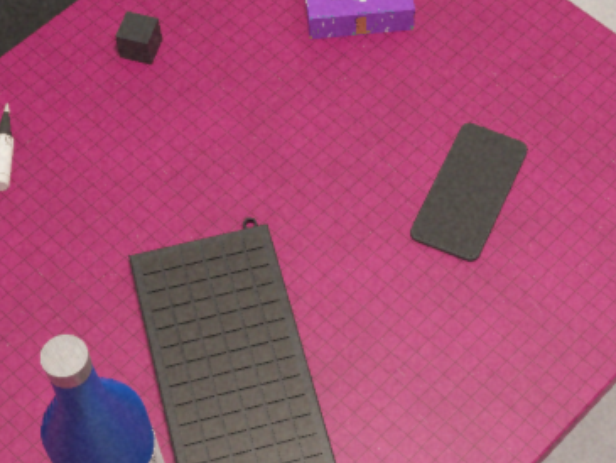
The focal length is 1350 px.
Tell me if the keyboard seen at (247,431) is farther away than the cube seen at (139,38).
Answer: no
Estimate the true distance between the cube seen at (139,38) and the phone seen at (470,191). Use feet. A rough figure will do. Tell me briefly.
Answer: From the cube seen at (139,38) to the phone seen at (470,191) it is 1ft.
what is distance of point (286,408) to the camera
Use feet. A rough figure will do. Tell me briefly.
Answer: The distance between the lens and point (286,408) is 4ft.
Estimate depth: the phone seen at (470,191). Use feet. A rough figure will do. Tell me briefly.
Answer: The z-distance from the camera to the phone seen at (470,191) is 4ft.
How far away does point (122,49) sit from the point where this was shot (feet)? A rough figure will do. Tell me briefly.
Answer: Point (122,49) is at a depth of 4ft.
What's the distance from my viewpoint to point (162,421) (feet)? A rough figure will do. Tell me briefly.
Answer: Looking through the camera, point (162,421) is about 4ft away.
From the camera, how far is point (336,183) (feet)? A rough figure will do. Tell me briefly.
Answer: The distance between the lens and point (336,183) is 4ft.
